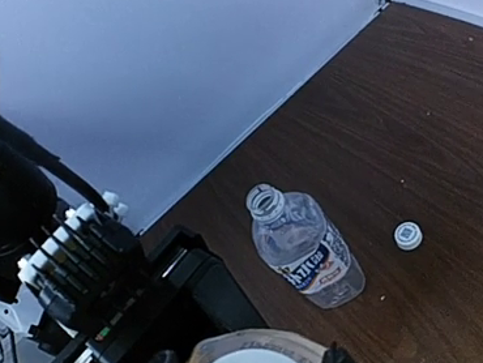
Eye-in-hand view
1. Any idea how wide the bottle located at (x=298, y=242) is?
About 6.7 cm.
